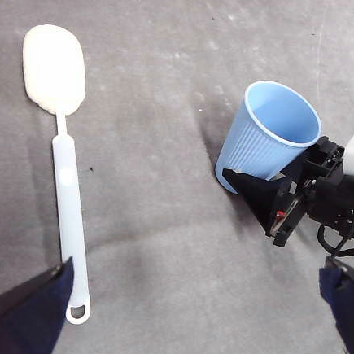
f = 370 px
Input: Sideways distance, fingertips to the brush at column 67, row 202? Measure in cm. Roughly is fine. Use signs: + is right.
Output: -11
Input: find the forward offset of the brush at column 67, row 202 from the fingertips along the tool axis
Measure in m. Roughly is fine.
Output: 0.18
